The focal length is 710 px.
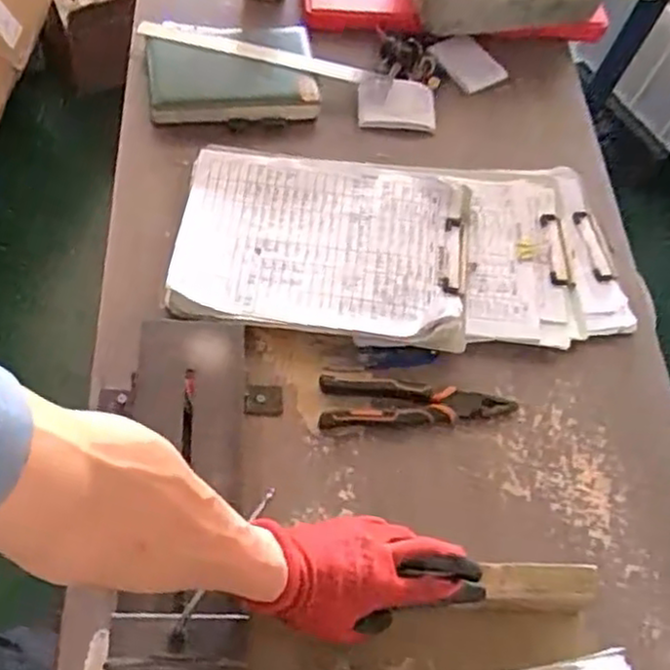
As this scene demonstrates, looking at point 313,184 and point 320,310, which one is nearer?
point 320,310

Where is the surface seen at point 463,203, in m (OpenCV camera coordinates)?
(0.135, -0.143, 0.821)

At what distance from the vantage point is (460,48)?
945 millimetres

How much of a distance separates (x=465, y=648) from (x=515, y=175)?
1.702ft

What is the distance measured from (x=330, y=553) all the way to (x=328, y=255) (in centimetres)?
33.0

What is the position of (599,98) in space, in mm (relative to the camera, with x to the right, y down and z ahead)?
(542, -495, 1627)

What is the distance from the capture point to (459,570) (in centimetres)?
55.8

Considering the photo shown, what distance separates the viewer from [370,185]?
2.645 ft

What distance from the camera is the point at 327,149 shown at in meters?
0.896

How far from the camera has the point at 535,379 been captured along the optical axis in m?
0.745

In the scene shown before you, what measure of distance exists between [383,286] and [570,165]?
11.31 inches

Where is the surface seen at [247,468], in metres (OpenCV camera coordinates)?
(-0.086, 0.127, 0.663)

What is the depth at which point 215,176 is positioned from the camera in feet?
2.599

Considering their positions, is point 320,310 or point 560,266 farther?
point 560,266

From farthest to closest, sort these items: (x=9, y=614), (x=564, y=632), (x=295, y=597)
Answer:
1. (x=9, y=614)
2. (x=564, y=632)
3. (x=295, y=597)

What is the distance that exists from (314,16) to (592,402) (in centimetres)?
60.5

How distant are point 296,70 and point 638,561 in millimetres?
653

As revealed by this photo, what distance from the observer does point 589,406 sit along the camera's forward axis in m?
0.746

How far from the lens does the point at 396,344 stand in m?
0.723

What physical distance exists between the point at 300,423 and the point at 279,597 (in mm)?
210

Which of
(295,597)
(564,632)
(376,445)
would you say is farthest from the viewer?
(376,445)

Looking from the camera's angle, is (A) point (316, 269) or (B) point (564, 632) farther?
(A) point (316, 269)

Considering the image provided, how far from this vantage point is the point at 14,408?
0.267 metres
